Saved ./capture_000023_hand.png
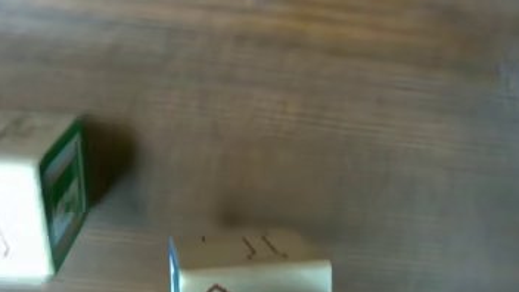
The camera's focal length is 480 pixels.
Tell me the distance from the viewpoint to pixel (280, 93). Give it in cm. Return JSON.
{"value_cm": 12.0}
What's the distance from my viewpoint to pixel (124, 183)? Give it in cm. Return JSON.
{"value_cm": 13.0}
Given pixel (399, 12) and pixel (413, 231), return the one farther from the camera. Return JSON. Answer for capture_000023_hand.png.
{"value": "pixel (413, 231)"}
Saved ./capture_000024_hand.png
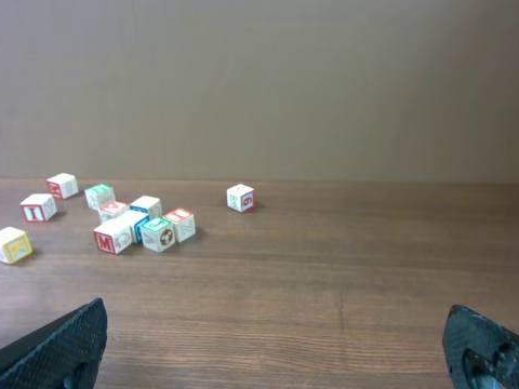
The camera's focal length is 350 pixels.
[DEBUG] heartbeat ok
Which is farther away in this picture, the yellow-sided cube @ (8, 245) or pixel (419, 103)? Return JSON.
{"value": "pixel (419, 103)"}
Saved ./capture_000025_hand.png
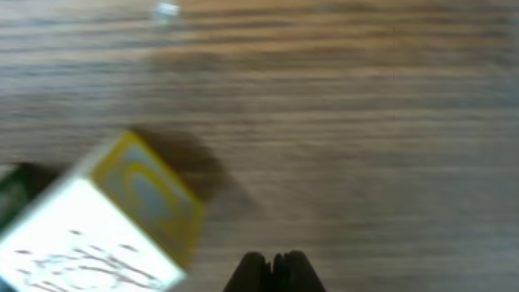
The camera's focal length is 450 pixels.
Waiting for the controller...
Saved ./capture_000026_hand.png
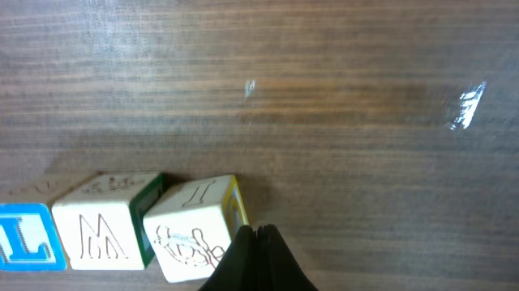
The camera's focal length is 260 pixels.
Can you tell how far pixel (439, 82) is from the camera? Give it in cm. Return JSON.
{"value_cm": 9.9}
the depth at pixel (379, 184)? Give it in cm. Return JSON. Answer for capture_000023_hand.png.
{"value_cm": 13.2}
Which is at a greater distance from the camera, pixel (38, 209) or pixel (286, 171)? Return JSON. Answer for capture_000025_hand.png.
{"value": "pixel (286, 171)"}
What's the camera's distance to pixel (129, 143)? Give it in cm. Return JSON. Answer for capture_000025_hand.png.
{"value_cm": 11.1}
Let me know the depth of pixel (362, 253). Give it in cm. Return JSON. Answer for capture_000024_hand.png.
{"value_cm": 43.2}
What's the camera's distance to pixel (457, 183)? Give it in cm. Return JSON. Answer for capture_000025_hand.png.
{"value_cm": 11.9}
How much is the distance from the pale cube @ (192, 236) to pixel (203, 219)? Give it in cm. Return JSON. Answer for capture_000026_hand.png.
{"value_cm": 0.8}
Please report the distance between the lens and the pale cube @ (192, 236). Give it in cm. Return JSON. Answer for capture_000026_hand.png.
{"value_cm": 9.5}
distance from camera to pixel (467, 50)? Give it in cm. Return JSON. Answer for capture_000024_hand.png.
{"value_cm": 53.0}
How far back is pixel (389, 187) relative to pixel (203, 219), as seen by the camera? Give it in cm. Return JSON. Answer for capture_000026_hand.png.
{"value_cm": 2.0}
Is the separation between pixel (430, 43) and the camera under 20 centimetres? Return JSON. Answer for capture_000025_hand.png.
{"value": true}
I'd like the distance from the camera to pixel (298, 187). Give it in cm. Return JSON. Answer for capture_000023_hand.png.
{"value_cm": 13.1}
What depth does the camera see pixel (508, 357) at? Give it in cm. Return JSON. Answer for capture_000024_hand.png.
{"value_cm": 6.8}
